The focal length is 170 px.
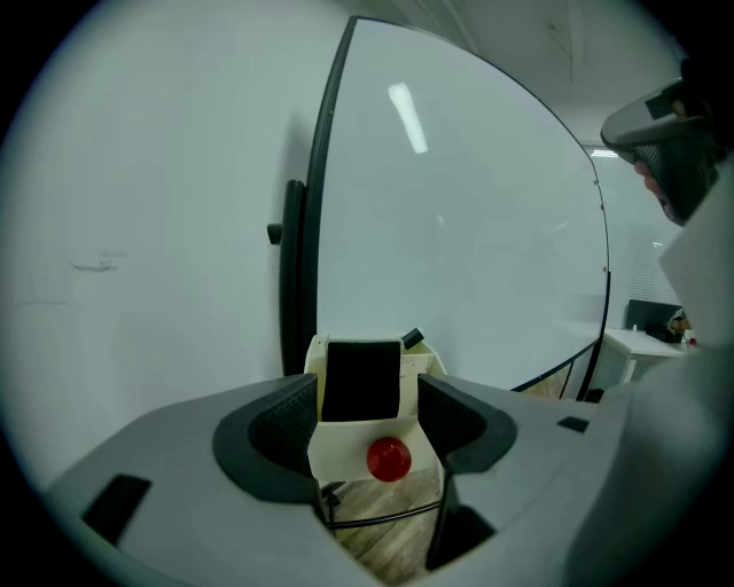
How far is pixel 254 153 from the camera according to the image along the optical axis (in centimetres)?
18.7

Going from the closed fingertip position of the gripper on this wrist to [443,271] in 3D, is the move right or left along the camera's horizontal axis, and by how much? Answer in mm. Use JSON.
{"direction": "right", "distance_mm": 87}

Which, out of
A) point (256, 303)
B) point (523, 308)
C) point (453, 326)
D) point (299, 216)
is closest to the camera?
point (299, 216)

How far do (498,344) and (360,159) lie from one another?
338mm

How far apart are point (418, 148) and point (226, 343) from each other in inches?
14.52

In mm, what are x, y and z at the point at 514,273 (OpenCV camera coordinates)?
(244, -31, 240)

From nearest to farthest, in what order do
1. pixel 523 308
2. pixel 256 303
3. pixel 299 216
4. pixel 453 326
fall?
pixel 299 216
pixel 256 303
pixel 453 326
pixel 523 308

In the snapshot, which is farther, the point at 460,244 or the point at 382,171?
the point at 460,244

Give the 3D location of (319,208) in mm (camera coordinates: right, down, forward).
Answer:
(-54, -92, 174)

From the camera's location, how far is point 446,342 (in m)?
0.219

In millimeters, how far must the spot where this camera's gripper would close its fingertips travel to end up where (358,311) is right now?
91

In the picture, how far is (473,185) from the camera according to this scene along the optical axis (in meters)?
0.211

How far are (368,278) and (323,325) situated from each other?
0.073 metres

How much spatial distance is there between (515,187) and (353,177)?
294 millimetres

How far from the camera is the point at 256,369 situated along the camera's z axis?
19.6 cm

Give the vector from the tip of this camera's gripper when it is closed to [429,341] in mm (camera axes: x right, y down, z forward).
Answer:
(70, 10, 103)

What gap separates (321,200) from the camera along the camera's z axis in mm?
175

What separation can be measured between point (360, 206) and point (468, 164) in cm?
18.9

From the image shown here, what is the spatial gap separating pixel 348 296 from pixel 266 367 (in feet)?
0.481

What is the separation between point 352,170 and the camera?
17.8 centimetres

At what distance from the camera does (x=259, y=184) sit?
193 millimetres

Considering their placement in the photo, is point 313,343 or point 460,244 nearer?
point 313,343

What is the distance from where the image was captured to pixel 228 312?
190 millimetres

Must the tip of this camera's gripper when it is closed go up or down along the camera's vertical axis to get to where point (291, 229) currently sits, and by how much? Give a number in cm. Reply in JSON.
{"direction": "up", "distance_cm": 11.8}

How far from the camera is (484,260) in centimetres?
22.4

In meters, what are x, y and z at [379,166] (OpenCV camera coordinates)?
(0.012, -0.153, 0.184)
